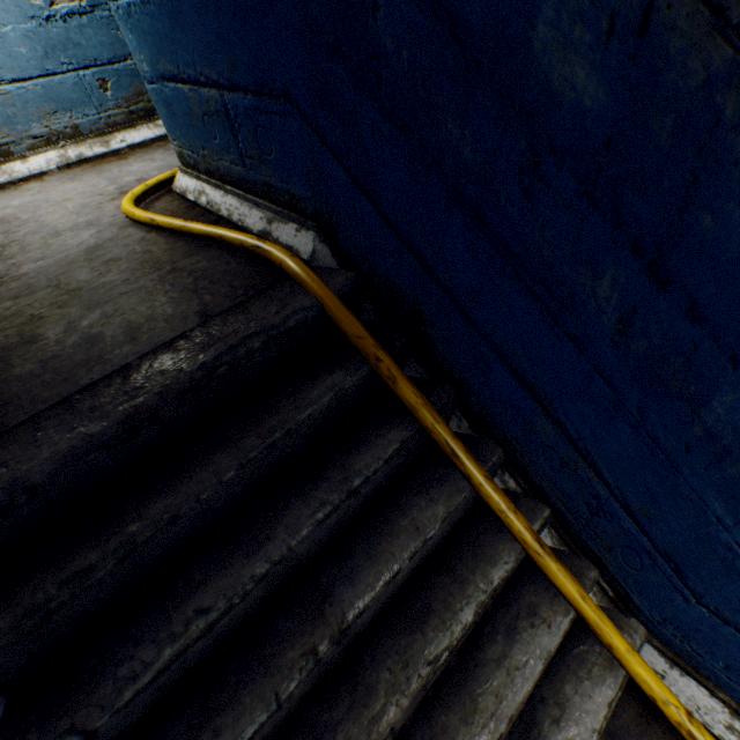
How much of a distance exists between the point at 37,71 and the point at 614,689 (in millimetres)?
5397

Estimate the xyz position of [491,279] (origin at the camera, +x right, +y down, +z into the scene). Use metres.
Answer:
(0.36, -0.26, 1.08)

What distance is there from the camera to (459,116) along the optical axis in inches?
34.6

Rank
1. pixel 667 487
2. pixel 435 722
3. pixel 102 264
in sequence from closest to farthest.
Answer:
pixel 667 487 → pixel 435 722 → pixel 102 264

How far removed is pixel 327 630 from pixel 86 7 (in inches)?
188

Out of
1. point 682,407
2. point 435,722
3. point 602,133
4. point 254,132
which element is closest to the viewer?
point 602,133

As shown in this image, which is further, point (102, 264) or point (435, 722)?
point (102, 264)

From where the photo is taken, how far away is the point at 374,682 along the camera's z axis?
3.92 ft

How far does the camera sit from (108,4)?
3109 millimetres

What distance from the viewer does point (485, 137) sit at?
33.9 inches

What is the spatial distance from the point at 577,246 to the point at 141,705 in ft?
5.35

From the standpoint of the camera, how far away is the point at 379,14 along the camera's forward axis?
0.88 meters

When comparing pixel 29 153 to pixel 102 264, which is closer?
pixel 102 264

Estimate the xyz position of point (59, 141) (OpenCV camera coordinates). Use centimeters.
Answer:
(-277, -204, 330)

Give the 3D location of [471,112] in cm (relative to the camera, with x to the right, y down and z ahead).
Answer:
(23, -59, 85)

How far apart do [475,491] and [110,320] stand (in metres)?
1.66

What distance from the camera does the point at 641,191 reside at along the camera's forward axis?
27.7 inches

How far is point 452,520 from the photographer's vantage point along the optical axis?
56.3 inches

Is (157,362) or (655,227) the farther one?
(157,362)

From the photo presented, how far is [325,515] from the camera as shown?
125 centimetres

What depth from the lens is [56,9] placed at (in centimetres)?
294

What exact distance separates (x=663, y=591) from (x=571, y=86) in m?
1.58

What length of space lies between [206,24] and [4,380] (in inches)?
60.2
